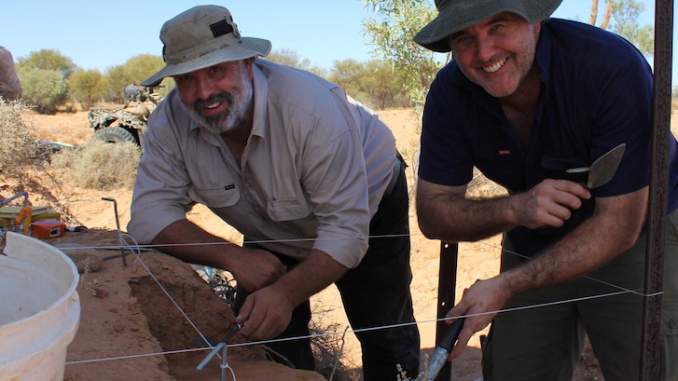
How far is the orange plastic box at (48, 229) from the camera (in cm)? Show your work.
Opposite edges: (30, 229), (66, 227)
True span ≈ 19.7 cm
Span in pixels = √((66 − 30)² + (229 − 227)²) = 36 px
Focal length ≈ 700 px
Distance from the camera = focal length × true span / span in pixels = 700 × 19.7 / 36 = 383.1 cm
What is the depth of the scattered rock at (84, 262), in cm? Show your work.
Opposite edges: (63, 251), (100, 254)
True span ≈ 16.1 cm
Span in pixels = √((100 − 63)² + (254 − 251)²) = 37 px
Distance from the camera = focal length × true span / span in pixels = 700 × 16.1 / 37 = 304.6 cm
